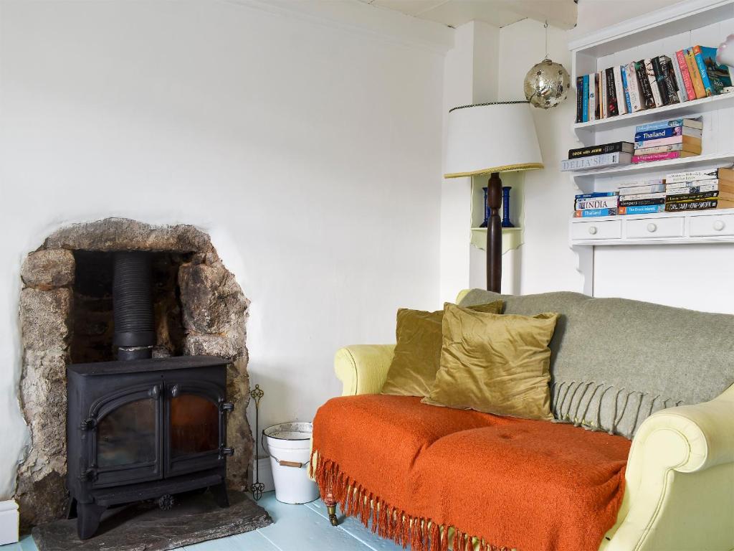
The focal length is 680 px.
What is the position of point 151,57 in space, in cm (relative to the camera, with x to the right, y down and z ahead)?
(-92, -94, 292)

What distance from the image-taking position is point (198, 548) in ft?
8.23

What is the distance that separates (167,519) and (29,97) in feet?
5.68

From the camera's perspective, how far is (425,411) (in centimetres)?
244

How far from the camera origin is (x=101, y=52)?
280 centimetres

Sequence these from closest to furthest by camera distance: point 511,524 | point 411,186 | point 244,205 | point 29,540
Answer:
1. point 511,524
2. point 29,540
3. point 244,205
4. point 411,186

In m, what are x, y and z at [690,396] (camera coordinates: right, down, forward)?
(1.01, 0.38, 2.13)

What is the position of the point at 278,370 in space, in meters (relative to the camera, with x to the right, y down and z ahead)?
(-0.43, 0.46, 3.30)

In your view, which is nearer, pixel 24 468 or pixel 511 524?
pixel 511 524

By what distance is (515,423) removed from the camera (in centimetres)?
238

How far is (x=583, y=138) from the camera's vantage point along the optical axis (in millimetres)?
3346

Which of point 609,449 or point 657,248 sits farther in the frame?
point 657,248

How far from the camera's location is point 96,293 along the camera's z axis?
3.11m

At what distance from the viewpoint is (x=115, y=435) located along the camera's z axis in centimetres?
257

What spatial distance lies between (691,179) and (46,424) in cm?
278

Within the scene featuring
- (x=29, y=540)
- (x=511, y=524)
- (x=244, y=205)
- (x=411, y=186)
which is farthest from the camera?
(x=411, y=186)

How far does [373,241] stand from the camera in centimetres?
365

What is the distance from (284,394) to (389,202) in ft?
3.86

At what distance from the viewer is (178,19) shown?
2986 millimetres

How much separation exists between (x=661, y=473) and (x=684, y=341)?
0.68 m

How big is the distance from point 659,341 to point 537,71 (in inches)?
61.5

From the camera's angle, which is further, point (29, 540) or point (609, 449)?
point (29, 540)

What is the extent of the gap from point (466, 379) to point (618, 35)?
1762mm
